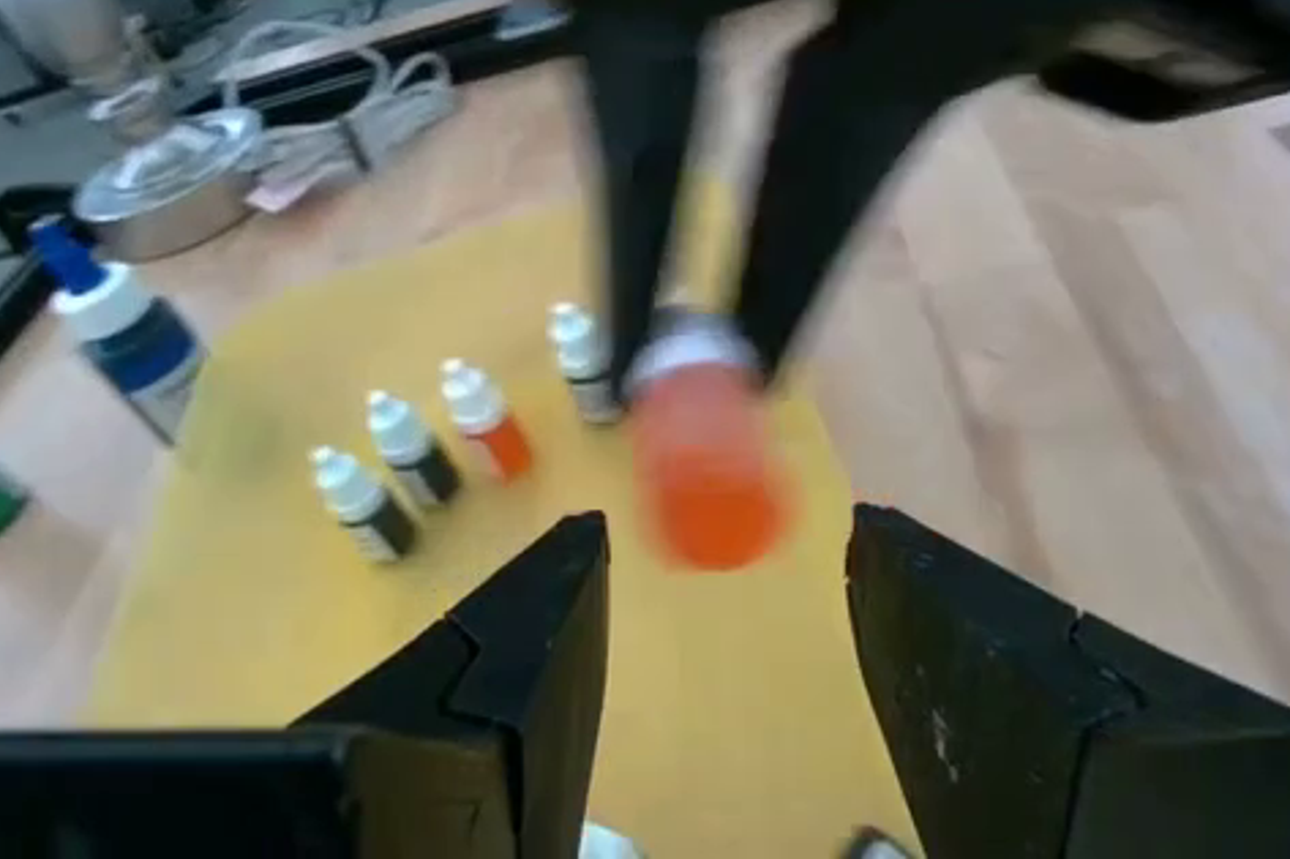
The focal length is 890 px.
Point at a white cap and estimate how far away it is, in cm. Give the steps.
Pixel: (473, 394)
Endpoints: (460, 361), (485, 430)
Apparent size = √((485 − 460)² + (430 − 361)²) = 73 px
Physical size ≈ 2.4 cm
Depth = focal length × physical size / apparent size = 890 × 2.4 / 73 = 29.3 cm
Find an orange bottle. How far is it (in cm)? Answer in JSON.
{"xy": [707, 475], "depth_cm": 11.5}
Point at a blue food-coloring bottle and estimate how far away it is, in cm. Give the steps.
Pixel: (145, 350)
Endpoints: (34, 228), (188, 397)
Apparent size = √((188 − 34)² + (397 − 228)²) = 229 px
Physical size ≈ 7.4 cm
Depth = focal length × physical size / apparent size = 890 × 7.4 / 229 = 28.8 cm
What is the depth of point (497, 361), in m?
0.365
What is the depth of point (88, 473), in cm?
38.8
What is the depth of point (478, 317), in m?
0.391
